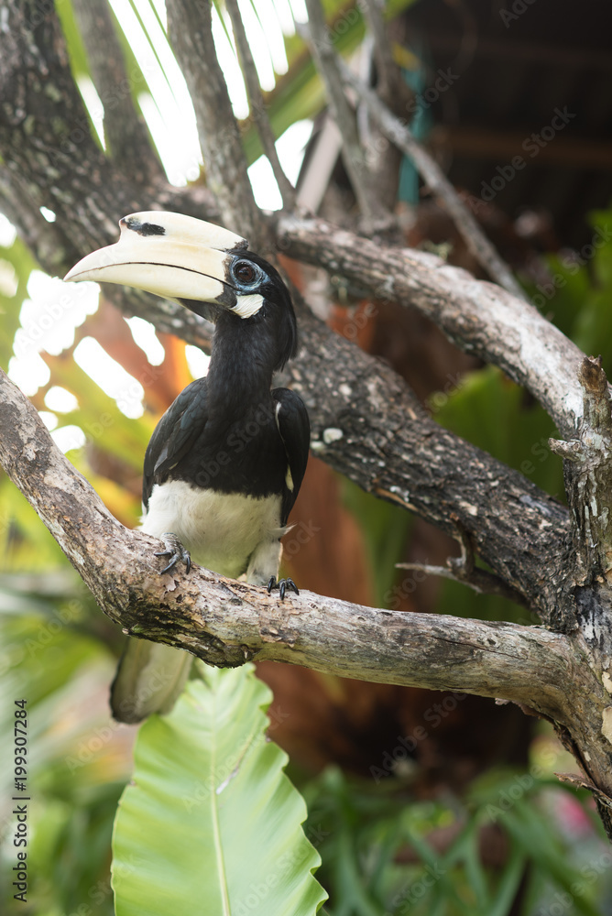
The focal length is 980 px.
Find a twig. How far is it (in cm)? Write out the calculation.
Pixel: (436, 185)
Endpoints: (341, 60), (524, 299)
Size in pixels = sqrt((524 - 341)^2 + (299 - 60)^2) = 301 px
Actual size: about 36.3 cm
Distance = focal length * actual size / size in pixels = 980 * 36.3 / 301 = 118.2 cm
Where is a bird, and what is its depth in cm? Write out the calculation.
Pixel: (211, 427)
Endpoints: (170, 709), (214, 225)
Size in pixels = sqrt((214 - 170)^2 + (709 - 225)^2) = 486 px
Actual size: about 40.8 cm
Distance = focal length * actual size / size in pixels = 980 * 40.8 / 486 = 82.3 cm
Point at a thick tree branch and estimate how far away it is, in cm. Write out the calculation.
Pixel: (453, 309)
Endpoints: (282, 215), (579, 386)
Size in pixels = sqrt((579 - 282)^2 + (386 - 215)^2) = 343 px
Actual size: about 33.3 cm
Distance = focal length * actual size / size in pixels = 980 * 33.3 / 343 = 95.1 cm
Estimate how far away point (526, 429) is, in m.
1.174
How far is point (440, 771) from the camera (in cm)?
139.4
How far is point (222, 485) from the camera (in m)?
0.840
